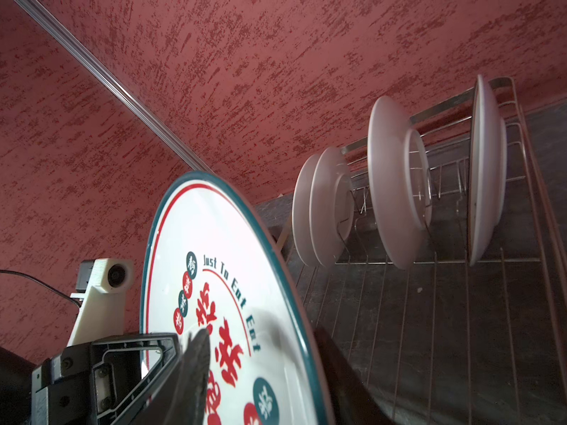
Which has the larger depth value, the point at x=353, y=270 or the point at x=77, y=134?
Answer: The point at x=77, y=134.
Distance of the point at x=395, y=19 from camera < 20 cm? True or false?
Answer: False.
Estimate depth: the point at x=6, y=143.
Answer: 54.1 cm.
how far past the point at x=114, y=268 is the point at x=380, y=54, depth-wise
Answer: 19.9 cm.
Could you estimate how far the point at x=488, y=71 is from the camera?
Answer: 40.0 cm.
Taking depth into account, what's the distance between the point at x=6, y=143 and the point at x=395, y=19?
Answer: 91.5 cm.
